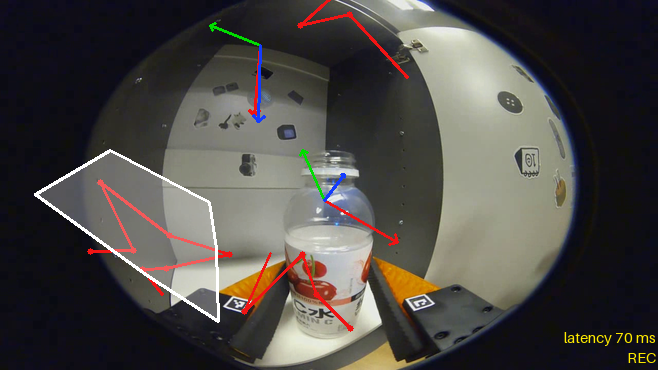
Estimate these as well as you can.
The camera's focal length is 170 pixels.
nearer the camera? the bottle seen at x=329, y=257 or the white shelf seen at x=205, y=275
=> the bottle
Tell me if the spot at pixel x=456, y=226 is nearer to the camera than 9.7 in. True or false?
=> true
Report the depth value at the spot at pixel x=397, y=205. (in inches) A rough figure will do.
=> 10 in
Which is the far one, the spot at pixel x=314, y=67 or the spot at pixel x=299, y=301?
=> the spot at pixel x=314, y=67
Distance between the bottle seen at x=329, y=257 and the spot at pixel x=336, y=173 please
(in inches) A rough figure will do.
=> 2 in
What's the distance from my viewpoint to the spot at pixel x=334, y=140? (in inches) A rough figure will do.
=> 15 in
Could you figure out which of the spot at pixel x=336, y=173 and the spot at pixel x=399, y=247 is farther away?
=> the spot at pixel x=399, y=247
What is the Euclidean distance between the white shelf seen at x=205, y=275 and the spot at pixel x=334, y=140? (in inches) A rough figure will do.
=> 17 in
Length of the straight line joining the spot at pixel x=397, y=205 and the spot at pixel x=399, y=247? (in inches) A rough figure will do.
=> 3 in
